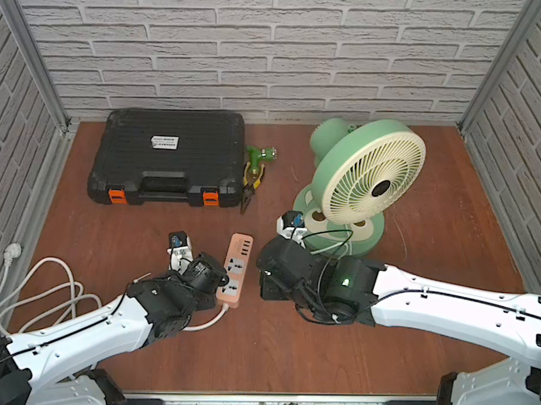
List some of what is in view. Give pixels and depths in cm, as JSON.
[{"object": "green hose nozzle", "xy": [268, 155], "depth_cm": 111.5}, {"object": "yellow black pliers", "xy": [249, 187], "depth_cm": 107.0}, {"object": "black tool case", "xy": [155, 156], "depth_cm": 105.5}]
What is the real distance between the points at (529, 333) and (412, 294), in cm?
11.8
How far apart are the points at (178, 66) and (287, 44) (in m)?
0.292
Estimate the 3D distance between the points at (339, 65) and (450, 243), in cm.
52.1
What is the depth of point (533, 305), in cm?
45.2
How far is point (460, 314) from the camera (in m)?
0.477
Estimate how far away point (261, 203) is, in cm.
106.5
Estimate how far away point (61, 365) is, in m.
0.473
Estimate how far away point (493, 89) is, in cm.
112.9
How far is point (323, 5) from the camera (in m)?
0.985
